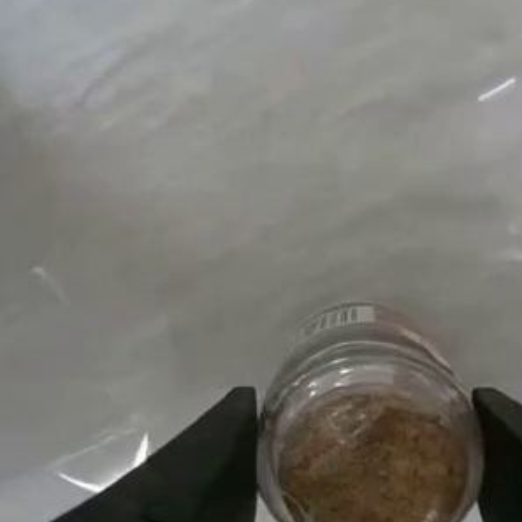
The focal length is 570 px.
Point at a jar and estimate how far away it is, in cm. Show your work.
Position in the image: (369, 433)
Edge pixels: (260, 425), (481, 442)
Apparent size = sqrt((481 - 260)**2 + (442 - 425)**2) = 222 px
True size ~ 3.6 cm
Depth = focal length * true size / apparent size = 570 * 3.6 / 222 = 9.2 cm
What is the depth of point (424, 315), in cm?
14.9
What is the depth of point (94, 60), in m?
0.143
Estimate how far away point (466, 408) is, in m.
0.094
